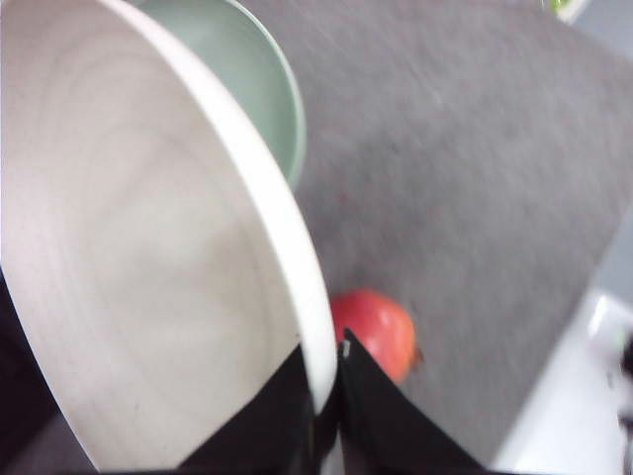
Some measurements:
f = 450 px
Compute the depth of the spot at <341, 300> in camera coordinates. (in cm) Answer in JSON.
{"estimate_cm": 36.0}
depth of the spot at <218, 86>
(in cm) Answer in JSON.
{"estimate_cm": 9.0}
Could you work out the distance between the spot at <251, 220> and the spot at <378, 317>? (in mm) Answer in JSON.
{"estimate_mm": 229}
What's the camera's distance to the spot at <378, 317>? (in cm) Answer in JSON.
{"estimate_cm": 34.1}
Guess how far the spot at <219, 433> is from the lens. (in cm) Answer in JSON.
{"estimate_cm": 7.7}
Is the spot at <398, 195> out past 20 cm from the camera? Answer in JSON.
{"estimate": true}
